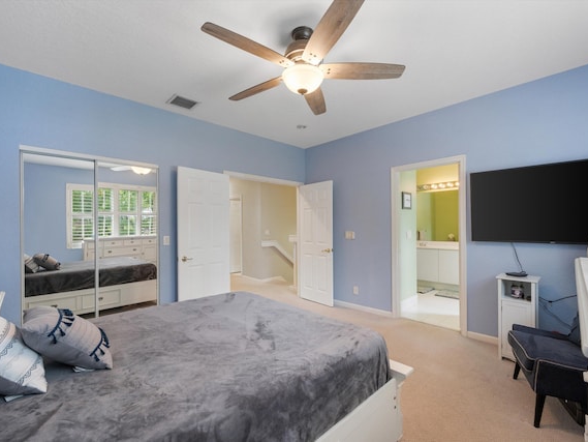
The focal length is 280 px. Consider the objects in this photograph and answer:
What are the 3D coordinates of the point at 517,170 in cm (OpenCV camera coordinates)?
(225, -51, 289)

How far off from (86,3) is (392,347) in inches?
150

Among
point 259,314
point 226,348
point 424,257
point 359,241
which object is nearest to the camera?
point 226,348

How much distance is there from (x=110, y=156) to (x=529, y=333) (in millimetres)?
4228

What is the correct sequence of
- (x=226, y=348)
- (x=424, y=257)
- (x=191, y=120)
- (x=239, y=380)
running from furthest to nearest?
(x=424, y=257), (x=191, y=120), (x=226, y=348), (x=239, y=380)

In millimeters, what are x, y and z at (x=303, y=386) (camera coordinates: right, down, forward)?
(39, 720, 1220)

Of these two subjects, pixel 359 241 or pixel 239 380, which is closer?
pixel 239 380

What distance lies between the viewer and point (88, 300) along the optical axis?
3.00 meters

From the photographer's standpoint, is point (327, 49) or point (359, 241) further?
point (359, 241)

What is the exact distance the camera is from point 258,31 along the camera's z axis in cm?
202

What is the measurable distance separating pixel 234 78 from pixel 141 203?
1792 mm

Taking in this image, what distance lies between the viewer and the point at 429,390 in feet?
7.37

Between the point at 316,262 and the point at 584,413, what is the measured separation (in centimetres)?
328

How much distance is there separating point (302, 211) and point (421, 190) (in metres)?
2.61

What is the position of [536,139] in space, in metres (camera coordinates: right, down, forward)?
(2.41, -0.81, 2.84)

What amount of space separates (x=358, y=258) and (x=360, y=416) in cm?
302

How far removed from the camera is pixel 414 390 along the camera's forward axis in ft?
7.38

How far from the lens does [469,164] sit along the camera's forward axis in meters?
3.24

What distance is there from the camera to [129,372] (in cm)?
123

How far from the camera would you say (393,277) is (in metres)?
3.88

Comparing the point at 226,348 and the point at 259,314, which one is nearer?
the point at 226,348

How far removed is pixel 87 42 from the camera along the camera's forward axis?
2126mm

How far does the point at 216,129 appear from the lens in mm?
3852
